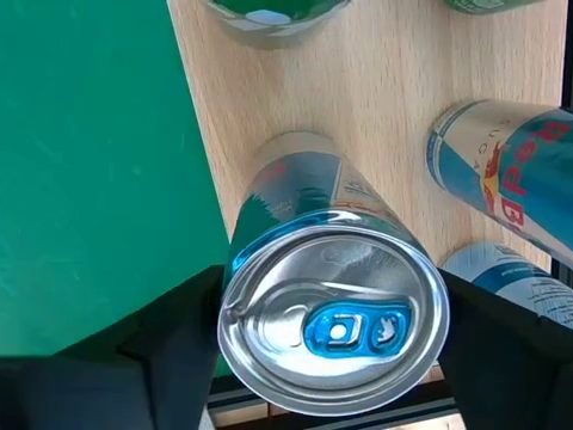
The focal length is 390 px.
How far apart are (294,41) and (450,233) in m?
0.142

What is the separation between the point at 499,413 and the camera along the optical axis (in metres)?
0.072

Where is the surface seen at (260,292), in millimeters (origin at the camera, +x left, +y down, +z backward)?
(5, 16, -80)

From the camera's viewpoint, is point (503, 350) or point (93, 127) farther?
point (93, 127)

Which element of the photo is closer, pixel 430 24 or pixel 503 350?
pixel 503 350

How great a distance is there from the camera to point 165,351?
0.216 ft

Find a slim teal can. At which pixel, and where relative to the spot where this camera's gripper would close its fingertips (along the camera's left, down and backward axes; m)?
[332, 315], offset (0.002, 0.002, 0.029)

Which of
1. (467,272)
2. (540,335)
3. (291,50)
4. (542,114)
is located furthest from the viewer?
(467,272)

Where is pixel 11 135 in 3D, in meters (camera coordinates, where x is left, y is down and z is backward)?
(0.166, -0.048, -0.232)

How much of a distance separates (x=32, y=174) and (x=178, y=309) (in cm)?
21.8

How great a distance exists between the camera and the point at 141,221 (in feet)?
0.844

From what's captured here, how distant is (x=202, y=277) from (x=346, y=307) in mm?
37

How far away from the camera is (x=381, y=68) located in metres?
0.197

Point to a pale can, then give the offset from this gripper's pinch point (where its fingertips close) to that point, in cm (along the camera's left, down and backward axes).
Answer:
(523, 293), offset (-10.7, 2.0, -8.1)

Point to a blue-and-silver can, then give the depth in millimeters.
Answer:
(547, 179), 125 millimeters

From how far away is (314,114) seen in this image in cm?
20.2

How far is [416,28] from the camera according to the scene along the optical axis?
0.192 meters

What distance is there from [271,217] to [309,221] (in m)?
0.012

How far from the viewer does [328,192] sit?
0.093 meters

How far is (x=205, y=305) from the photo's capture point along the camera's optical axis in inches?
3.35
